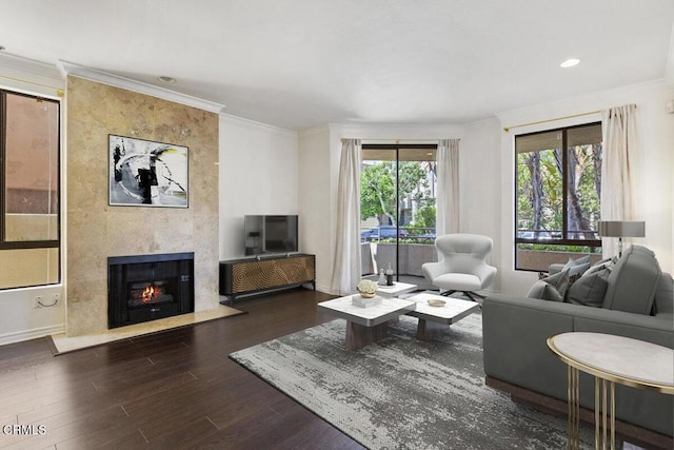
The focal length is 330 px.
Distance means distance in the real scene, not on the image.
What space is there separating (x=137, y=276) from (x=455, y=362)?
3585 mm

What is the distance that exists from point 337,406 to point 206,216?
3.24m

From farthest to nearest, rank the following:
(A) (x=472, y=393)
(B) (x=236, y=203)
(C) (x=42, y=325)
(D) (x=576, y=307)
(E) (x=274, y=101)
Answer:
1. (B) (x=236, y=203)
2. (E) (x=274, y=101)
3. (C) (x=42, y=325)
4. (A) (x=472, y=393)
5. (D) (x=576, y=307)

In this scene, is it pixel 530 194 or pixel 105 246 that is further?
pixel 530 194

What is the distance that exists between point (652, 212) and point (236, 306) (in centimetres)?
534

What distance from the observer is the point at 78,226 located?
342 centimetres

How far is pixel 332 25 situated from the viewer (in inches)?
104

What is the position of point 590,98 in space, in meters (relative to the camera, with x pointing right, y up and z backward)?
(3.26, 1.63, -4.22)

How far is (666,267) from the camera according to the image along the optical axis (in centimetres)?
373

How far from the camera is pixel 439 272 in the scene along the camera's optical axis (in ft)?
15.7

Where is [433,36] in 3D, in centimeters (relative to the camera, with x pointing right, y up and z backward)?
(82, 161, -280)

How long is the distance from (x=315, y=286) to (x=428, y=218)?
2.30 m

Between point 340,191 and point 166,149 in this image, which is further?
point 340,191

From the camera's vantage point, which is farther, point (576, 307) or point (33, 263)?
point (33, 263)

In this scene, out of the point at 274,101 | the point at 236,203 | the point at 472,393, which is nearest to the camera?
the point at 472,393

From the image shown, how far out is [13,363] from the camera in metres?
2.81

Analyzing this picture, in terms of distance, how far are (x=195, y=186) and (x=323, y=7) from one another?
9.48 ft

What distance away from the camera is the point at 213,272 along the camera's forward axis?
4.58 m

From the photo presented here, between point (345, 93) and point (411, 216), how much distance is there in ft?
8.38

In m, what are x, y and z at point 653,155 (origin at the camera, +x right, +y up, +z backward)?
(3.68, 0.81, -3.81)

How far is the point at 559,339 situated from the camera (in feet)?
4.99

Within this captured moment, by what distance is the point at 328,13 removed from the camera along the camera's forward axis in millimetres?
2467

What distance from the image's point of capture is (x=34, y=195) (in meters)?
3.52
